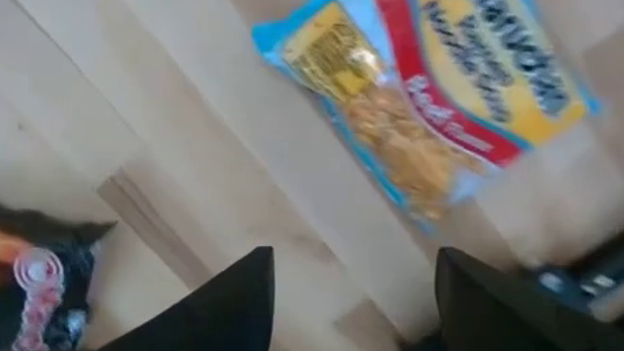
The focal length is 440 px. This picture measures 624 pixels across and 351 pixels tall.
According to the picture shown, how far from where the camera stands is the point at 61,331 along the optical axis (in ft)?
0.813

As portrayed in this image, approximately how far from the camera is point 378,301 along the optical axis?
0.272 meters

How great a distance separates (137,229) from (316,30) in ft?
0.509

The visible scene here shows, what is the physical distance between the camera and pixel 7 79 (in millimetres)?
241

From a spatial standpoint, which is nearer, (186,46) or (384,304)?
(186,46)

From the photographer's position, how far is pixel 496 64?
0.694 feet

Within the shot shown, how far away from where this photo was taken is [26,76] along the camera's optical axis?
0.789 ft

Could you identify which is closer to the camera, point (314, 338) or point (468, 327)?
point (468, 327)

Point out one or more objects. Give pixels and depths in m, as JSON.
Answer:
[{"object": "blue-edged packet", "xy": [434, 74], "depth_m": 0.212}]

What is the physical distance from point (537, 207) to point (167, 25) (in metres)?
0.230

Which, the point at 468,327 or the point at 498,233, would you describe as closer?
the point at 468,327

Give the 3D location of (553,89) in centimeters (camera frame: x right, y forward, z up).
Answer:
(12.0, 21.6, 4.3)

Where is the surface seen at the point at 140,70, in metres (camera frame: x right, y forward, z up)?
(-0.092, 0.239, 0.056)

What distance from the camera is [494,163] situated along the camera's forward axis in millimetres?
228

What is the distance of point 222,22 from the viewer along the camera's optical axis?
0.233m

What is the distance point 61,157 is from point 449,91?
21.5 centimetres

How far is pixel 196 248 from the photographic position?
265mm

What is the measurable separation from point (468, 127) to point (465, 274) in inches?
5.87
